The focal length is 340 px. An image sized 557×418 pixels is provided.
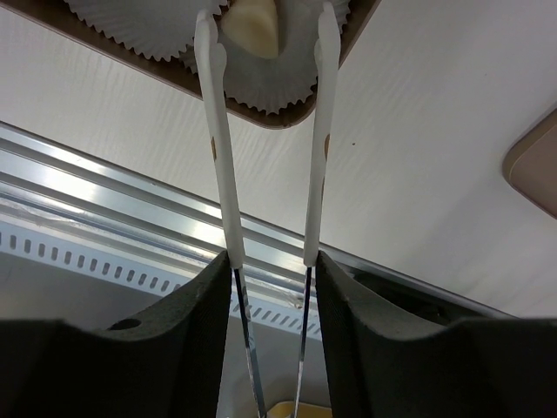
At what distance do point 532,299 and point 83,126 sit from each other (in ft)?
1.487

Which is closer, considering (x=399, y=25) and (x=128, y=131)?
(x=399, y=25)

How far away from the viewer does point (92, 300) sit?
334mm

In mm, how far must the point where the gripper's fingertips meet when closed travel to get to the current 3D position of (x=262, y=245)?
149

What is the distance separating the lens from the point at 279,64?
0.619ft

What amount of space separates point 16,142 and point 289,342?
32.2 centimetres

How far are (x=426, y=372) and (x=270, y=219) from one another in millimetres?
237

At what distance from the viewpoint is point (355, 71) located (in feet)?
0.684

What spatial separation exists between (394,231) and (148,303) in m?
0.247

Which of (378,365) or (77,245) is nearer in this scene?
(378,365)

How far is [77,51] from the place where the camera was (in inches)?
7.75

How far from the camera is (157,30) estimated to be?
0.175 meters

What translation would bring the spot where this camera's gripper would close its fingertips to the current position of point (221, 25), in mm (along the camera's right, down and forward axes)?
(-26, -112, 17)

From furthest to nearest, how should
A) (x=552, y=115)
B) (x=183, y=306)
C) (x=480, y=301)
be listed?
(x=480, y=301) → (x=552, y=115) → (x=183, y=306)

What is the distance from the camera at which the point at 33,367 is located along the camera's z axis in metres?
0.032

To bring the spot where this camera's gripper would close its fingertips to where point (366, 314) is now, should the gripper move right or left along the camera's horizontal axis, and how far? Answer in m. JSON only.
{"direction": "right", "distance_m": 0.023}

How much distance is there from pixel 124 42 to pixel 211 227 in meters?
0.154

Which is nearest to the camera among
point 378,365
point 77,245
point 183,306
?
point 378,365

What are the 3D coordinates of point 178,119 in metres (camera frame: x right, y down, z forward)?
(-0.065, -0.060, 0.225)

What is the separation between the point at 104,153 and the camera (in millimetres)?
238

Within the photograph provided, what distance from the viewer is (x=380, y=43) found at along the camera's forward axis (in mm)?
199

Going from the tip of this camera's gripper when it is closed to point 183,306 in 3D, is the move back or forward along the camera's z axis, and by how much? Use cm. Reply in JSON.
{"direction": "back", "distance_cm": 6.3}

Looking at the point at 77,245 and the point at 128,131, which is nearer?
the point at 128,131

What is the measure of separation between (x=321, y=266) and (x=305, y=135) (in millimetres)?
132

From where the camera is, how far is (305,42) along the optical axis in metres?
0.182

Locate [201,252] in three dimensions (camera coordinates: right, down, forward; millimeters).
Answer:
(-67, 37, 299)

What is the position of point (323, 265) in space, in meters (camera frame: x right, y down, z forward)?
(0.017, 0.020, 0.123)
